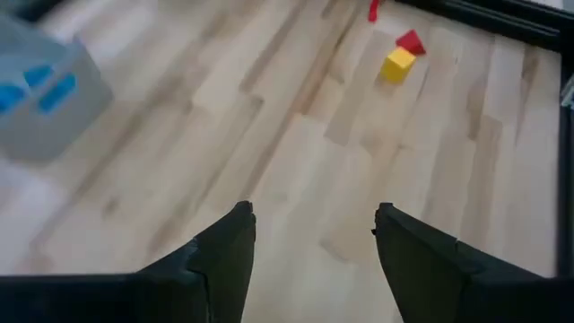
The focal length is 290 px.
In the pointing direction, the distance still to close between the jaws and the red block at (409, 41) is 0.359 m.
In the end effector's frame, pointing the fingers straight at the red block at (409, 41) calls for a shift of 0.163 m right and 0.080 m up.
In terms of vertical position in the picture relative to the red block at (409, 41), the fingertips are further down.
